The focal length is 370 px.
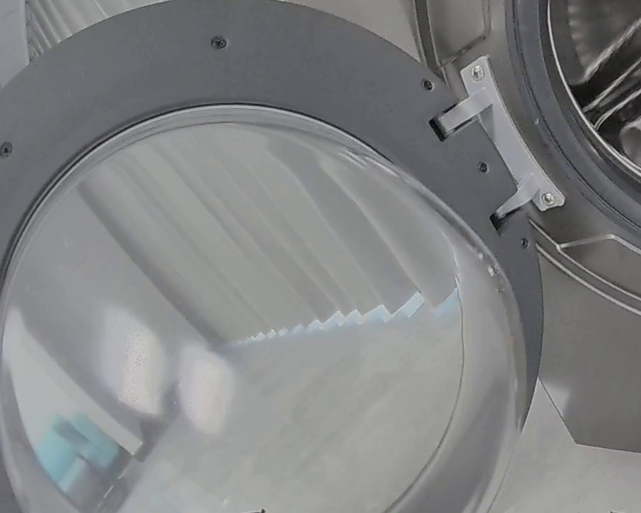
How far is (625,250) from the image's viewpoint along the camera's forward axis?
9.26 inches

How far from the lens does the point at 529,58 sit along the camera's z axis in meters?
0.220

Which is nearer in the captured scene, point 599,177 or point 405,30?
point 599,177

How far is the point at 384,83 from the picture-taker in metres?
0.231

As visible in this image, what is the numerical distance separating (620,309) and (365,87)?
0.283 m

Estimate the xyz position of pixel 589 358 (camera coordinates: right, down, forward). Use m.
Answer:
(0.283, 0.101, 0.312)

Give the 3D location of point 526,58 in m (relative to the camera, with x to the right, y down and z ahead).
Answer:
(0.132, -0.146, 0.222)

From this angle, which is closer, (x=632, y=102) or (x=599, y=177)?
(x=599, y=177)

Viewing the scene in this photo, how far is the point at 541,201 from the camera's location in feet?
0.897

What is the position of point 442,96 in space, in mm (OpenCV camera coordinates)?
(78, -115, 245)

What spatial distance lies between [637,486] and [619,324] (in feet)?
0.900

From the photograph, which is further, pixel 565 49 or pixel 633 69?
pixel 565 49

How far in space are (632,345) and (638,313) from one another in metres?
0.047

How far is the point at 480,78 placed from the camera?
0.257m

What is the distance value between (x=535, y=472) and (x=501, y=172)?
0.488 m

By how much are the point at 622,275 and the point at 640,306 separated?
3.4cm

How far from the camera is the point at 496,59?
0.241 metres

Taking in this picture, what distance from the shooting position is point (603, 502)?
321mm

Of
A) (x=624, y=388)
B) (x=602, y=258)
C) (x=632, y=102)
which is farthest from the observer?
(x=632, y=102)

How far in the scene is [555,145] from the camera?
24.2 centimetres

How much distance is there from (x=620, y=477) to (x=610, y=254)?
1.165 ft

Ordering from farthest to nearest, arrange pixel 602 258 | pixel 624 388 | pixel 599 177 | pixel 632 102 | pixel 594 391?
pixel 632 102 → pixel 594 391 → pixel 624 388 → pixel 602 258 → pixel 599 177

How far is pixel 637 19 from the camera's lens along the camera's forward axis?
0.318 metres
